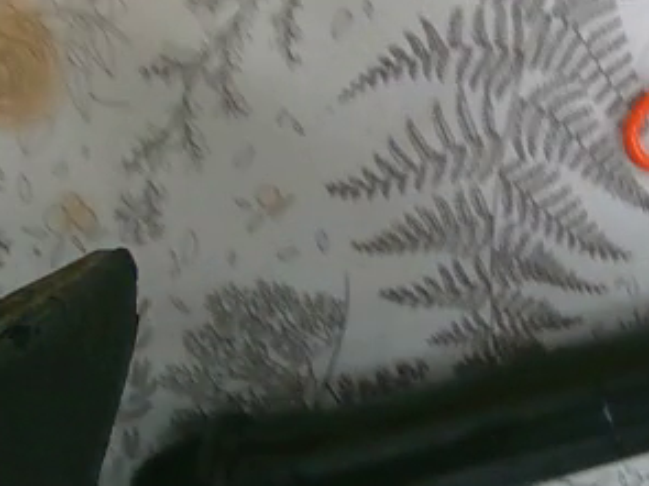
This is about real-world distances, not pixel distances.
Tell me how far it is between point (x=419, y=157) and point (x=485, y=146).
2.0 centimeters.
Say the depth of point (x=454, y=183).
28.0 centimeters.
How far is it from point (x=489, y=269) over to point (x=614, y=247)?
3.8 centimeters.
Please tell me the depth of point (x=614, y=247) as seen from the camera.
27.4 centimeters.
How far does point (x=419, y=157) lie from the point of view of this shot?
28.0 centimeters.
How far is point (x=485, y=146) from me, looking through this camera?
27.4 centimeters.
what is distance of point (x=489, y=269) to the camera
28.6 centimeters.
